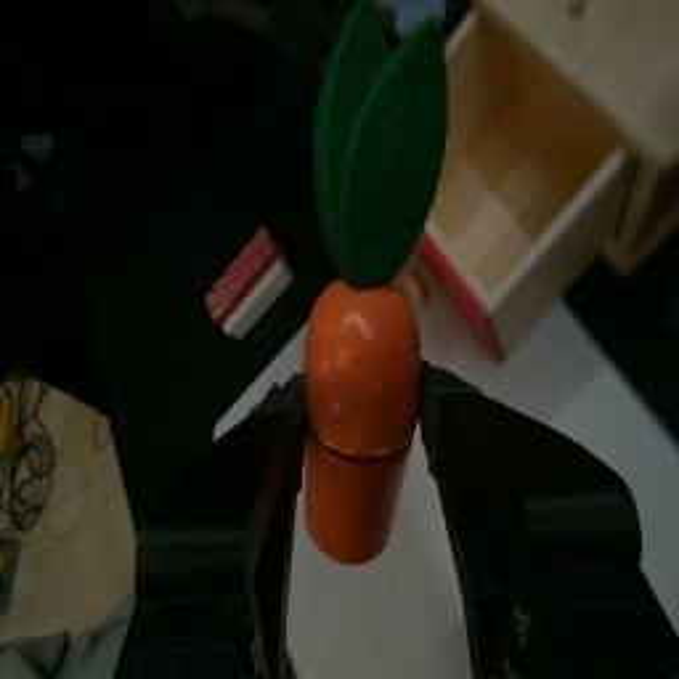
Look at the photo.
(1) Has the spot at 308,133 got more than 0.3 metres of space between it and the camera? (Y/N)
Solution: Y
